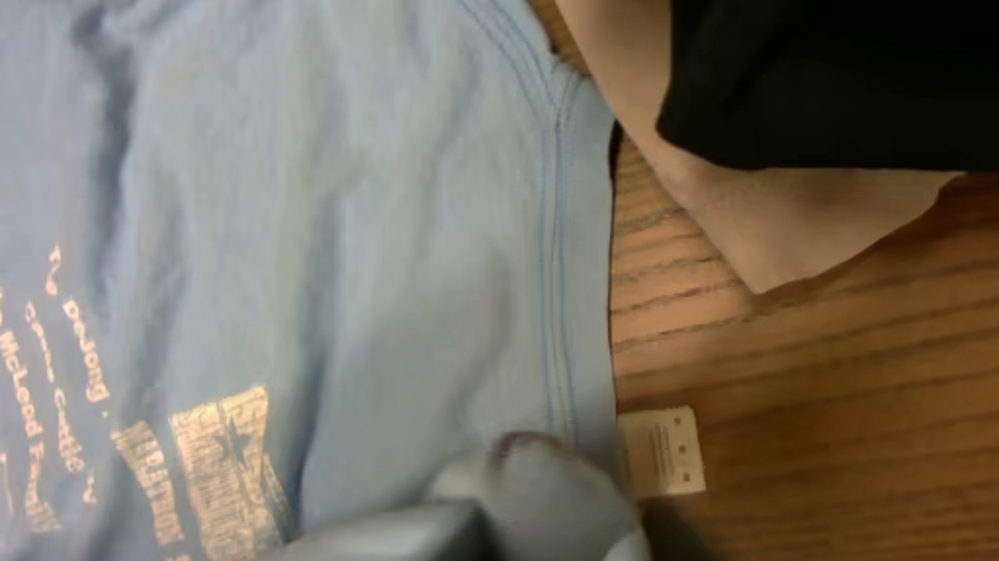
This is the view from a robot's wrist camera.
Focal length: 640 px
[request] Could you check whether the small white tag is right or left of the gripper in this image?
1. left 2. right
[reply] 2
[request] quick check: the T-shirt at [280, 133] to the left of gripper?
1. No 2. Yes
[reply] 2
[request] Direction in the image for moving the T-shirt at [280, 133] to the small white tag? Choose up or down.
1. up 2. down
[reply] 2
